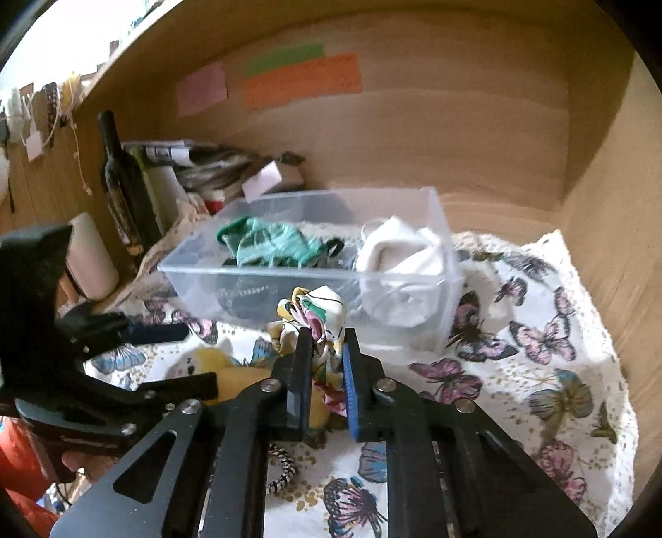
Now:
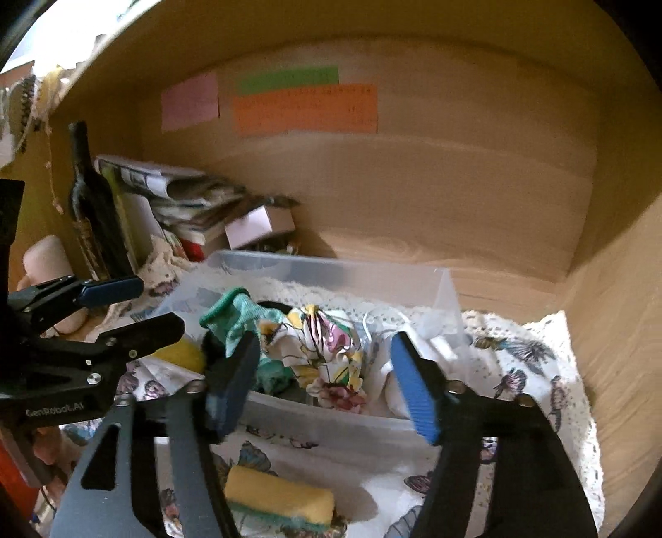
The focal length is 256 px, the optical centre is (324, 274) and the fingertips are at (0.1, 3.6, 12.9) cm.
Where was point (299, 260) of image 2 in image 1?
[306, 196]
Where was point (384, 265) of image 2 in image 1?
[378, 190]
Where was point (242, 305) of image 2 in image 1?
[253, 222]
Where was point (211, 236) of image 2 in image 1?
[230, 193]
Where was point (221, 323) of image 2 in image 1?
[235, 237]
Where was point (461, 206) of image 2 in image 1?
[448, 144]
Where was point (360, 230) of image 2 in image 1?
[361, 175]
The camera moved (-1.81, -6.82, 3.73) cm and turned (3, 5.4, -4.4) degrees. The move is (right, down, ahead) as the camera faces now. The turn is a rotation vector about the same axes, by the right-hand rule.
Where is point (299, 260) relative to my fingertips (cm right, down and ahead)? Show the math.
Same point in image 1: (306, 196)
Lens distortion: too large to triangulate
Depth by eye ≈ 26.0 cm
Right of the camera = (x - centre x) × depth / focal length = (299 - 324) × 26.0 / 256 = -2.5 cm
Down from the camera = (y - centre y) × depth / focal length = (260 - 274) × 26.0 / 256 = -1.4 cm
Offset = (right, down, depth) - fingertips = (-2.5, -1.4, 26.0) - (0.1, 3.6, 12.9) = (-2.6, -5.0, 13.1) cm
Is that point where the fingertips would close? no
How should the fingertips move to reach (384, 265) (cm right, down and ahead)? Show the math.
Same point in image 1: (378, 190)
Lens distortion: too large to triangulate
Depth by eye ≈ 24.3 cm
Right of the camera = (x - centre x) × depth / focal length = (384 - 324) × 24.3 / 256 = 5.7 cm
Down from the camera = (y - centre y) × depth / focal length = (265 - 274) × 24.3 / 256 = -0.9 cm
Offset = (right, down, depth) - fingertips = (5.7, -0.9, 24.3) - (0.1, 3.6, 12.9) = (5.6, -4.5, 11.4) cm
Is that point where the fingertips would close? no
